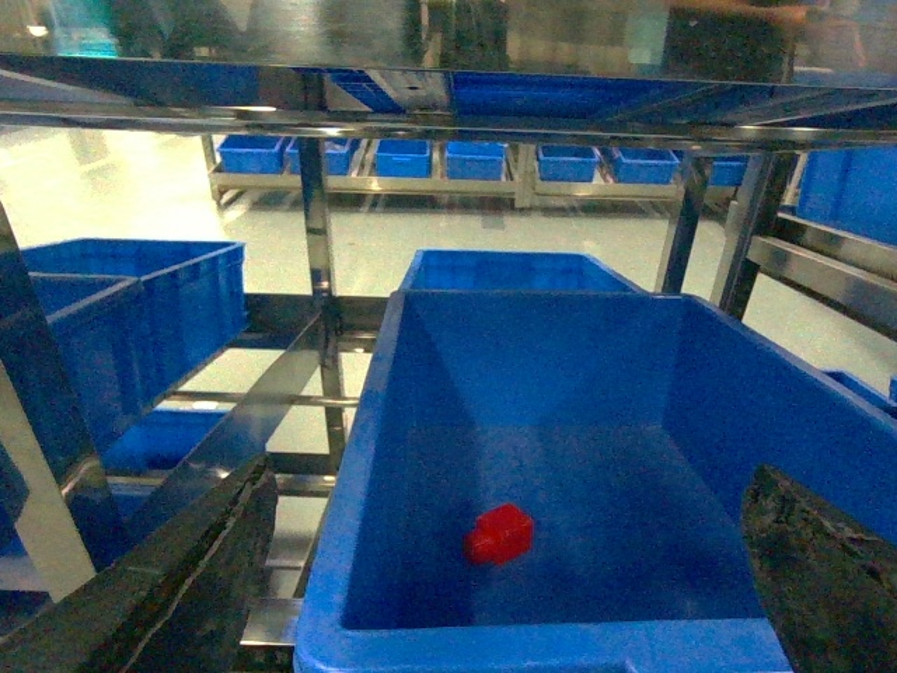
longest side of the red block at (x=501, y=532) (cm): 6.3
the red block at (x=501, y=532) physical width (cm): 4.3
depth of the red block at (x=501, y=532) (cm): 46.1
